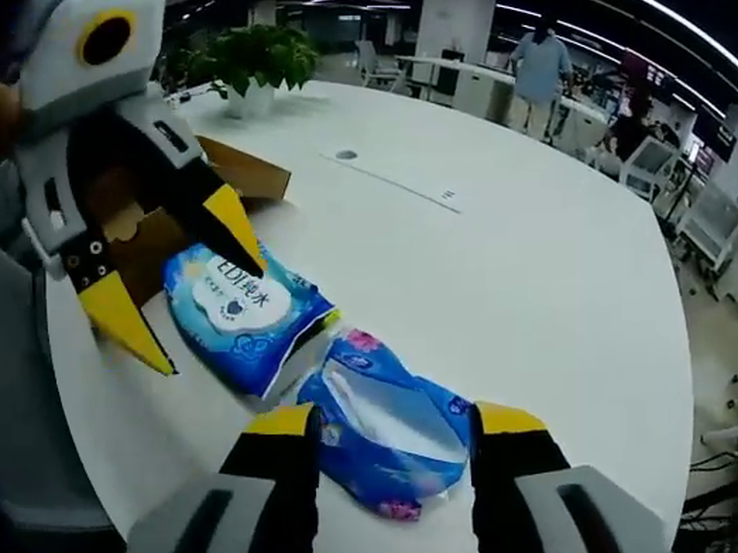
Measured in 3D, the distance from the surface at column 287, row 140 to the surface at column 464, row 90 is 279 cm.
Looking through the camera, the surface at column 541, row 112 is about 195 cm away.
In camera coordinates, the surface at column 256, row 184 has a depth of 34 cm.
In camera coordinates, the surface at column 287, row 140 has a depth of 59 cm.
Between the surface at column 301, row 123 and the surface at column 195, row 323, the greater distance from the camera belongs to the surface at column 301, row 123.
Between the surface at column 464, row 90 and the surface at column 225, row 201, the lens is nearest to the surface at column 225, row 201.
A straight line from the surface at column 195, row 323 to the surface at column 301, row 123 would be 62 cm long.
